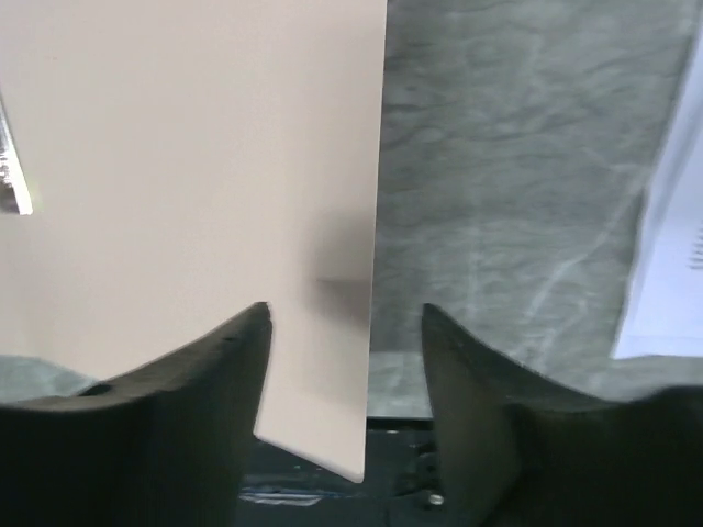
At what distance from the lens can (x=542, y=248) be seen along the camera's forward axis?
24.8cm

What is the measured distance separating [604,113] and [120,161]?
25.7 cm

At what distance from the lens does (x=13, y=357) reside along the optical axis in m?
0.286

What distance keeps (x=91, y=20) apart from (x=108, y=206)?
9.4 cm

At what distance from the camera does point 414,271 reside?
0.255 meters

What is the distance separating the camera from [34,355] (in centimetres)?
28.5

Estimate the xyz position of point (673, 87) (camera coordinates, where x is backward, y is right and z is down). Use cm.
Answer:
(-21.3, 15.7, -8.7)

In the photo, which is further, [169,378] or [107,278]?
[107,278]

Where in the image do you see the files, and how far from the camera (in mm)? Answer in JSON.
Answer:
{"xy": [671, 254], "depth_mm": 243}

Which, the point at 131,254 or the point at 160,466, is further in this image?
the point at 131,254

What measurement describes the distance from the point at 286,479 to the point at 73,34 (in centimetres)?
30.7

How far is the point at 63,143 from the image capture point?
0.230 m

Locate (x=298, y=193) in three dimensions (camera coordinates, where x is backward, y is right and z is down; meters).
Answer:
(-0.238, -0.034, -0.037)

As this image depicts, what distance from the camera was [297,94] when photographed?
0.718ft

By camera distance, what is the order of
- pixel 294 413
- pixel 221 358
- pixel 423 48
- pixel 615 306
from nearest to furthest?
pixel 221 358 → pixel 423 48 → pixel 615 306 → pixel 294 413

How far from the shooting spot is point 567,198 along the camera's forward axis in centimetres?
23.6

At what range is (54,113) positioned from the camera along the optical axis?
0.736 ft

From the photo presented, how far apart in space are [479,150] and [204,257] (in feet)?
0.546
